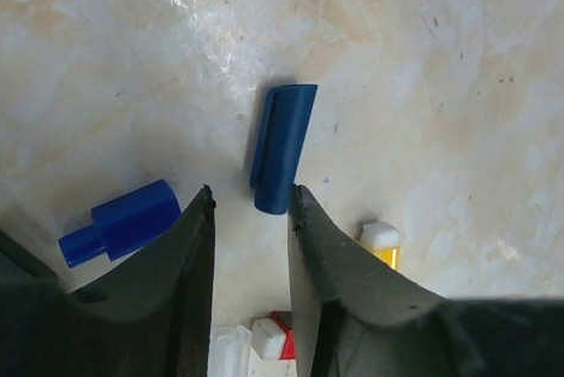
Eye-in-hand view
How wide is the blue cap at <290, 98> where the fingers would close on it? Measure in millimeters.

14 mm

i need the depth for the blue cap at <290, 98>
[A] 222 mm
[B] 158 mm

[B]

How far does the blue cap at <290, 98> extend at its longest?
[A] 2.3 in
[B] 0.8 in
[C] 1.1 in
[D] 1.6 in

[D]

